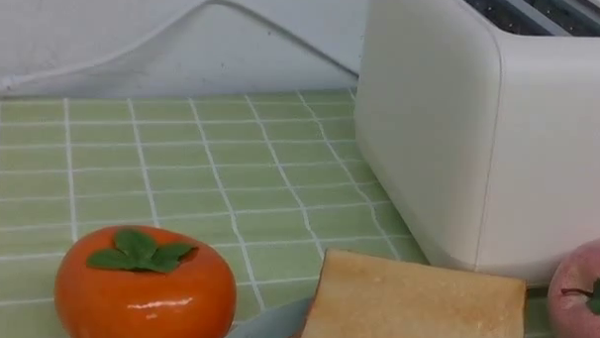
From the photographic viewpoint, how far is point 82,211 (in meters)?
0.587

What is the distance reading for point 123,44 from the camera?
0.768 meters

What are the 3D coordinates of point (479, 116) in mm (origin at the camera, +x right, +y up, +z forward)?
(92, 27, 454)

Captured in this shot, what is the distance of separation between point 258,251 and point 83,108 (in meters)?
0.239

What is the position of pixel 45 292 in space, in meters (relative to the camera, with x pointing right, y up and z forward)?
(-0.136, -0.068, 0.504)

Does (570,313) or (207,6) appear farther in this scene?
(207,6)

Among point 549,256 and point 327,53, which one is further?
point 327,53

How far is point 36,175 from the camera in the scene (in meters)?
0.621

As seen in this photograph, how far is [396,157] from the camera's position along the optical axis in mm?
575

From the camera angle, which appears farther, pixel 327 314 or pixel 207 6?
pixel 207 6

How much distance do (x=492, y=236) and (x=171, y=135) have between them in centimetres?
30.4

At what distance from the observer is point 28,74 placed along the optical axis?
0.760 meters

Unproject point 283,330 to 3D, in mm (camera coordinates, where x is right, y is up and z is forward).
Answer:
(-9, -84, 465)

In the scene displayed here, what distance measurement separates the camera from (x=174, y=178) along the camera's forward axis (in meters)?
0.639

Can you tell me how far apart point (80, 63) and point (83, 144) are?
118 millimetres

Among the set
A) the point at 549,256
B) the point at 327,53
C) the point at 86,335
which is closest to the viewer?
the point at 86,335

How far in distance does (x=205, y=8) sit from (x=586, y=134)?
39.7 centimetres

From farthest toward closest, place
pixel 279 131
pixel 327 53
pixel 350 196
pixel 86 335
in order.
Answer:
pixel 327 53 → pixel 279 131 → pixel 350 196 → pixel 86 335

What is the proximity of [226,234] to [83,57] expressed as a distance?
0.261m

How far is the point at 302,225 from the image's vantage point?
1.962ft

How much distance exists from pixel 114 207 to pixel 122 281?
0.588ft

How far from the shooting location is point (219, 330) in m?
0.444

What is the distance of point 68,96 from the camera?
77.0cm
